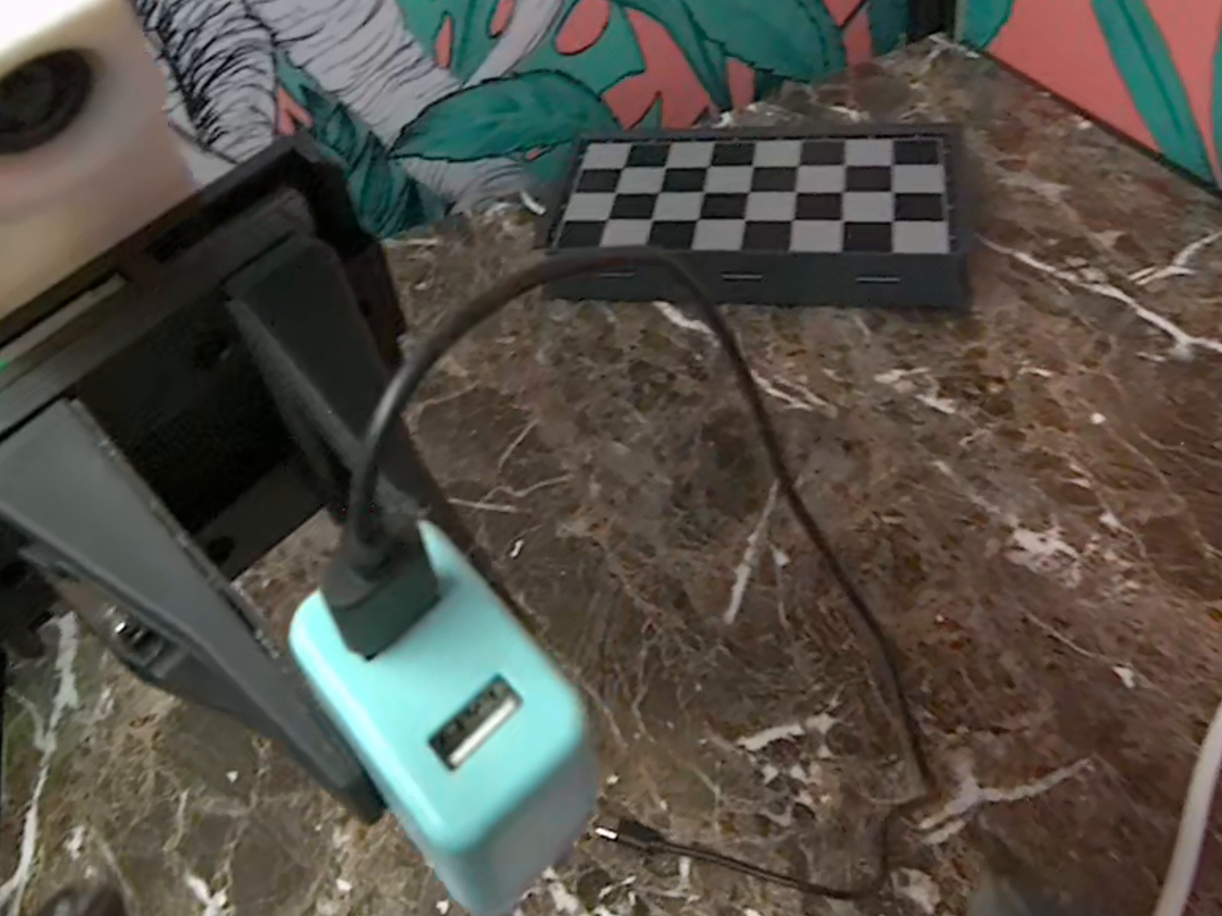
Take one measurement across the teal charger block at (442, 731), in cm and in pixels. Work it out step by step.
Real span ≈ 2.4 cm
Opposite edges: (373, 777), (550, 660)
Span in pixels = √((550 − 373)² + (777 − 660)²) = 212 px
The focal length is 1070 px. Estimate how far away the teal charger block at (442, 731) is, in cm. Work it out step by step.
Depth = focal length × real span ÷ span in pixels = 1070 × 2.4 ÷ 212 = 12.1 cm
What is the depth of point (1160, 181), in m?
0.64
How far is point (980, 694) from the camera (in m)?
0.42
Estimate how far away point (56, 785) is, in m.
0.46
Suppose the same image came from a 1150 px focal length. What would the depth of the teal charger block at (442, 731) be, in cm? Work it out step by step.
Depth = focal length × real span ÷ span in pixels = 1150 × 2.4 ÷ 212 = 13.0 cm
